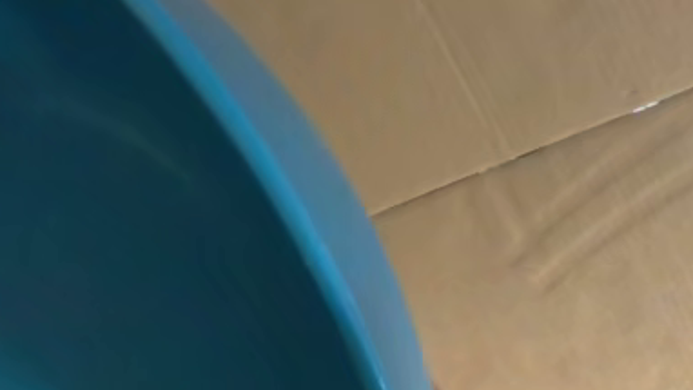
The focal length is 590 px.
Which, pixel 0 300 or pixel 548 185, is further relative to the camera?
pixel 548 185

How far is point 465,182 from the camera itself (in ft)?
1.40

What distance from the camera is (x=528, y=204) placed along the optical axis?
1.339 ft

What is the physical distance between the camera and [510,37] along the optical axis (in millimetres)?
363

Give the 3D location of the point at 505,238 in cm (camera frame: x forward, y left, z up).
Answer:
(43.1, -12.0, -3.3)

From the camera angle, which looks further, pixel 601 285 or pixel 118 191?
pixel 601 285

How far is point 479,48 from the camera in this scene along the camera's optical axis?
1.234 ft

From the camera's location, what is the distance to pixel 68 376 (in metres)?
0.14

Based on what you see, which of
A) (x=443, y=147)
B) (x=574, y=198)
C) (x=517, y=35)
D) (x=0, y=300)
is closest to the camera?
(x=0, y=300)

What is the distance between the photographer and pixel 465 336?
1.622 feet

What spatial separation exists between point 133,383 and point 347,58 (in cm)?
33.0

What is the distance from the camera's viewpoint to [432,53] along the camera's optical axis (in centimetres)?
39.4

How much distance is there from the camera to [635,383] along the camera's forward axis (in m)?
0.43

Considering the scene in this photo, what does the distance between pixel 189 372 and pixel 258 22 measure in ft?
1.20

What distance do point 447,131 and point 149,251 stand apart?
1.049 feet

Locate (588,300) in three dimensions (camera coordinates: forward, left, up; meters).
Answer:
(0.419, -0.182, -0.078)

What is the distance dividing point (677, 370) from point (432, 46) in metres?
0.30

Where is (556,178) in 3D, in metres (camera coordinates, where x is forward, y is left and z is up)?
(0.389, -0.143, 0.011)

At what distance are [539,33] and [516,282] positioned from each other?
18.9 cm

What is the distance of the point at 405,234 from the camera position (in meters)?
0.47

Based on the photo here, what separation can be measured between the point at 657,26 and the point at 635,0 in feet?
0.06

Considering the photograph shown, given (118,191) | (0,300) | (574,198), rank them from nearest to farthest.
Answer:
(118,191) → (0,300) → (574,198)

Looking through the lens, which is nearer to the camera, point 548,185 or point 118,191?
point 118,191
